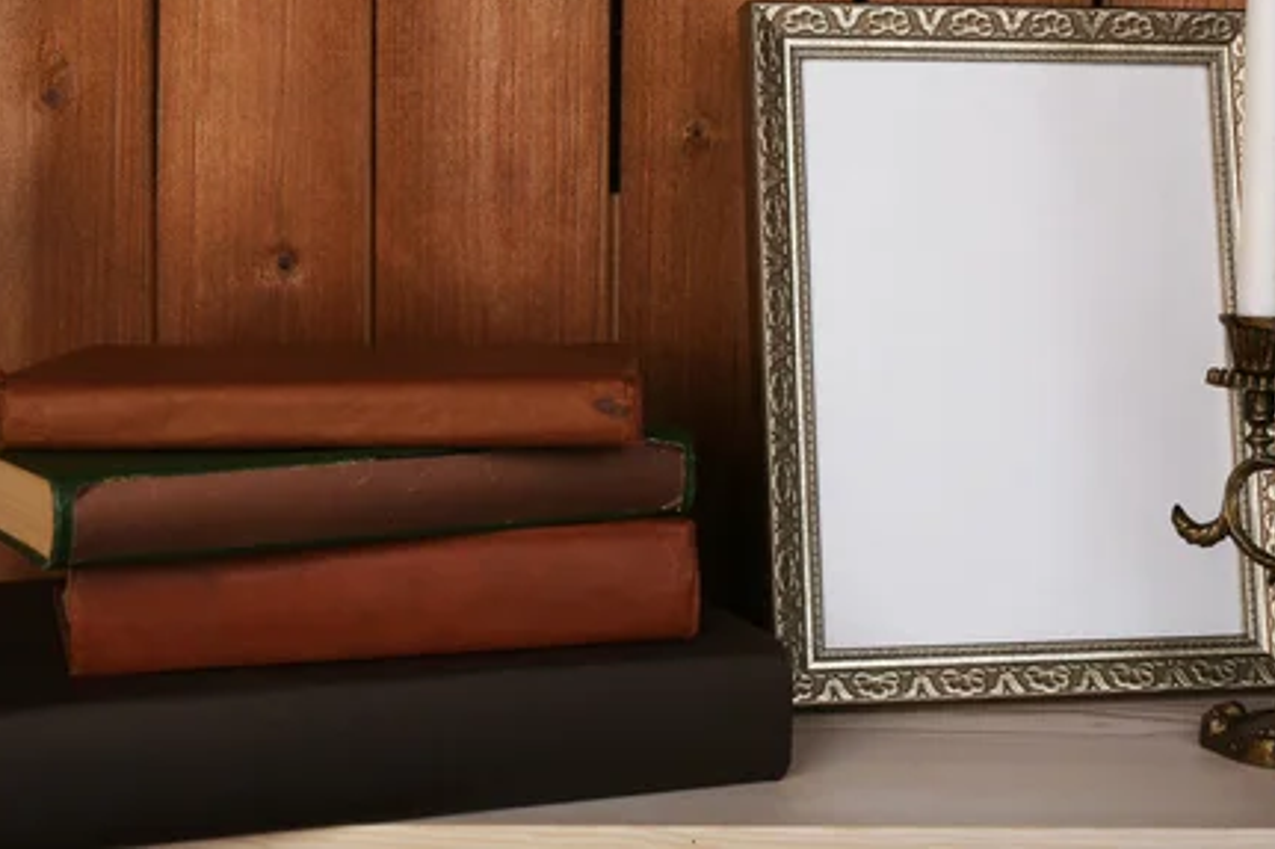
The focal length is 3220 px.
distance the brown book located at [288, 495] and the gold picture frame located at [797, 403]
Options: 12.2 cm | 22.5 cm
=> 22.5 cm
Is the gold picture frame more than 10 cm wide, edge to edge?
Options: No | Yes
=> Yes
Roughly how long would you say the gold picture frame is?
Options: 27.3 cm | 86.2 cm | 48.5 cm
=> 27.3 cm
